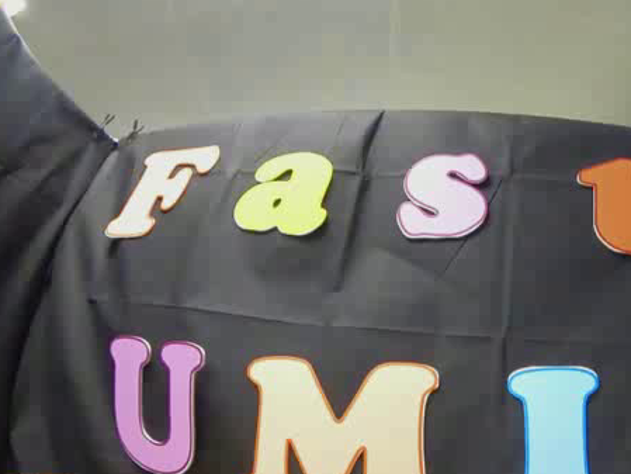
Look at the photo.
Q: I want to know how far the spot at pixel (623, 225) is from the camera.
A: 0.791 metres
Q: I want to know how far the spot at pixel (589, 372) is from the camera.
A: 0.643 metres
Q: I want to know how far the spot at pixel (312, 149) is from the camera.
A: 1.155 metres
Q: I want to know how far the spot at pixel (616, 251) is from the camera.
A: 0.763 metres
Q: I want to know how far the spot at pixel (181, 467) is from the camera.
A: 0.771 metres
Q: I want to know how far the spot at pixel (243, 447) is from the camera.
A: 0.757 metres
